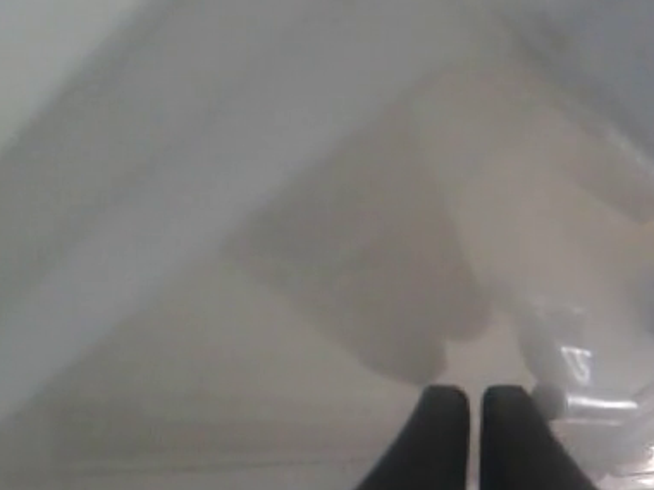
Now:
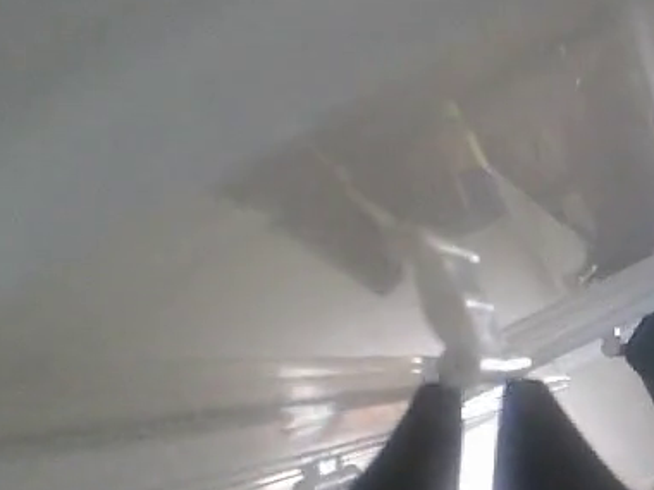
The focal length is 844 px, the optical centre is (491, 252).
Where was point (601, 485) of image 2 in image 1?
on the gripper
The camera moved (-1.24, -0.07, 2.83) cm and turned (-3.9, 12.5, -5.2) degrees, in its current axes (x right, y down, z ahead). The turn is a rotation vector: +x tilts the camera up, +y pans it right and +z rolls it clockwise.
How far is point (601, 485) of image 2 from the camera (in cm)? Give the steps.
Same point in image 1: it moves with the camera, so can't triangulate
Estimated depth ≈ 8.8 cm
